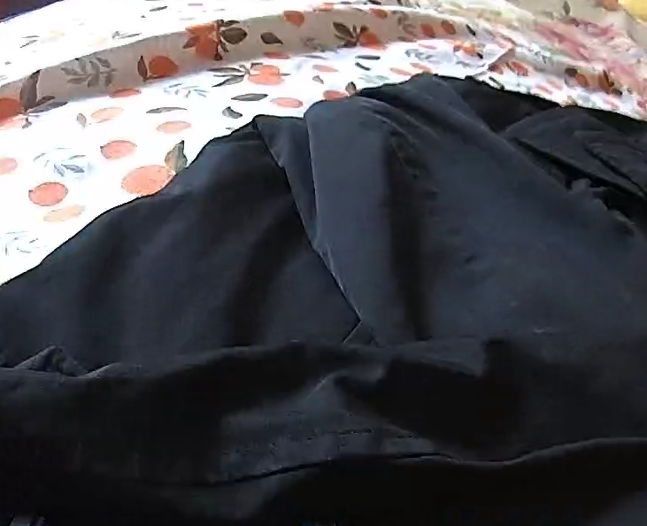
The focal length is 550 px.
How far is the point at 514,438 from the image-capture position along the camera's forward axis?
0.475 feet

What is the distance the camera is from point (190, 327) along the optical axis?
6.22 inches

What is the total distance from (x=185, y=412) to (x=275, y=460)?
0.072ft

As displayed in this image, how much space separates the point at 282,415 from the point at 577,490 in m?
0.090

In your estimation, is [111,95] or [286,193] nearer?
[286,193]

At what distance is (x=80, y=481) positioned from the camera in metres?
0.100

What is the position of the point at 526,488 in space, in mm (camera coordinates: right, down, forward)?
(57, 55, 133)

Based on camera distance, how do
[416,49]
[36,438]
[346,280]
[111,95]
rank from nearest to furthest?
[36,438]
[346,280]
[111,95]
[416,49]

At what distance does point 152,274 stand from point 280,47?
12.37 inches

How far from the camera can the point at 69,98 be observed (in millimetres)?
341

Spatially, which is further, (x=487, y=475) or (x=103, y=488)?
(x=487, y=475)

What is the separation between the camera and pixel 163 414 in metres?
0.110

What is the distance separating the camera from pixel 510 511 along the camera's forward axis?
13.0 centimetres

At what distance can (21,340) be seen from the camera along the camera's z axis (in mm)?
141

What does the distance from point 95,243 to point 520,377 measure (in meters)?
0.140

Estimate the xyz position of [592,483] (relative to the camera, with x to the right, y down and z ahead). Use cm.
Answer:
(8.2, 5.7, 14.0)

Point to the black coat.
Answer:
(356, 333)

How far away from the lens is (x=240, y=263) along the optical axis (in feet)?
0.601
